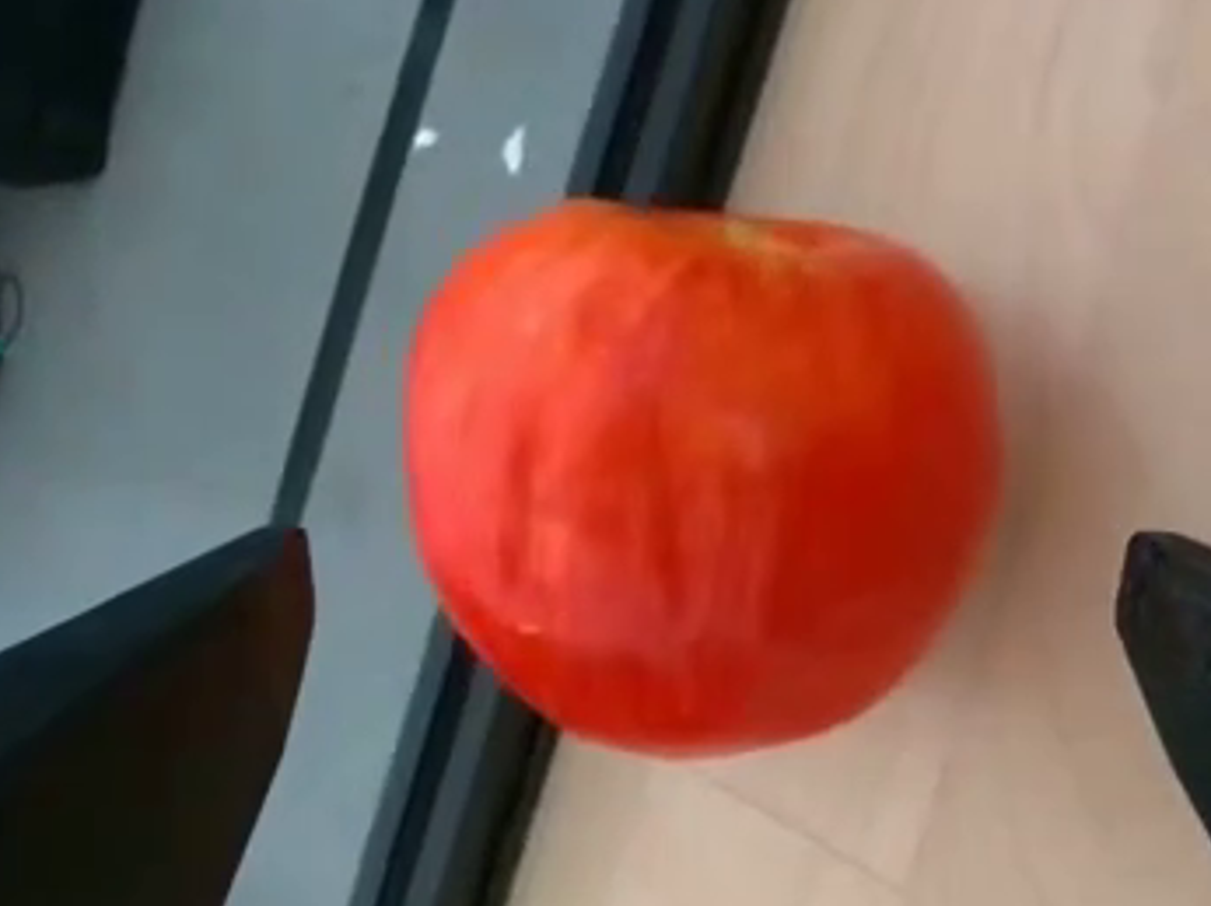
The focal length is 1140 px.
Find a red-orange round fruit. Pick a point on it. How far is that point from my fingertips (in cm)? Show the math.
Where the fingertips would meet: at (734, 585), depth ≈ 11.0 cm
Red-orange round fruit: at (698, 477), depth ≈ 11.5 cm
Forward = object depth - fingertip depth = 11.5 - 11.0 = 0.5 cm
Right of the fingertips ≈ -0.3 cm
Down from the fingertips ≈ -1.0 cm
Total distance = √(forward² + right² + down²) = √(0.5² + (-0.3)² + (-1.0)²) = 1.2 cm
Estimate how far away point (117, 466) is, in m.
1.783
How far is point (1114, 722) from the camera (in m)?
0.147
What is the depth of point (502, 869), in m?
0.203
